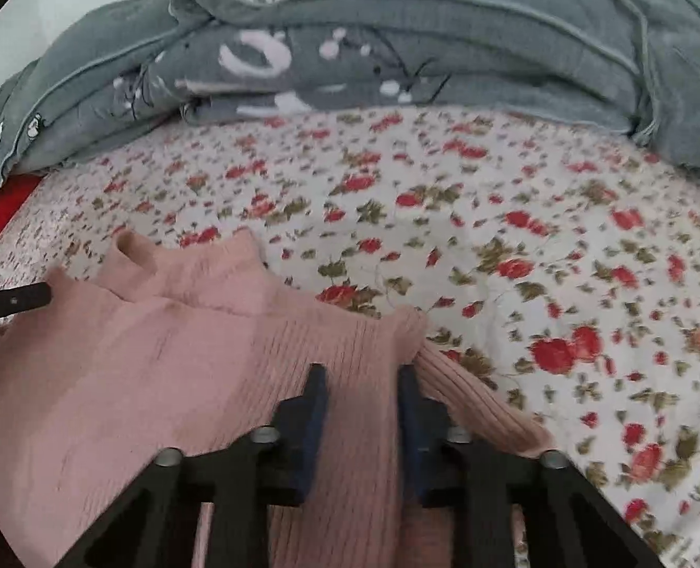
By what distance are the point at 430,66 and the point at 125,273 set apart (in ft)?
1.14

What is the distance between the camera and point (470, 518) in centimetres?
4.8

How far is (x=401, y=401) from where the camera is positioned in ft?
0.33

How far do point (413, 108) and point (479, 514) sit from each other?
353mm

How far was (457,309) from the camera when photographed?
157 mm

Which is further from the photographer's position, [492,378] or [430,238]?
[430,238]

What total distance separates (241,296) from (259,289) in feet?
0.04

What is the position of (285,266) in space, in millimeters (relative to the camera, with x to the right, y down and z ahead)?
(-40, -11, 200)

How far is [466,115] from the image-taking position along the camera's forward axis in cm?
28.9

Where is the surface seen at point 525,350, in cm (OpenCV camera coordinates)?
(8.3, 3.1, 13.4)

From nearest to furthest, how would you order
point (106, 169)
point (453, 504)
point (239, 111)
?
1. point (453, 504)
2. point (239, 111)
3. point (106, 169)

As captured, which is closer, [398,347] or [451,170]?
[398,347]

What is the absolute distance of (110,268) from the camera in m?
0.19

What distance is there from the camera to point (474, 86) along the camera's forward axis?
284mm

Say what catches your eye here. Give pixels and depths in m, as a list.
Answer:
- grey blanket [408, 41]: 0.264 m
- pink sweater [147, 381]: 0.145 m

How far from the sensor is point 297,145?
30.0 centimetres

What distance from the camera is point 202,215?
0.846ft

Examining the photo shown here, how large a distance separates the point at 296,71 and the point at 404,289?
0.30 metres
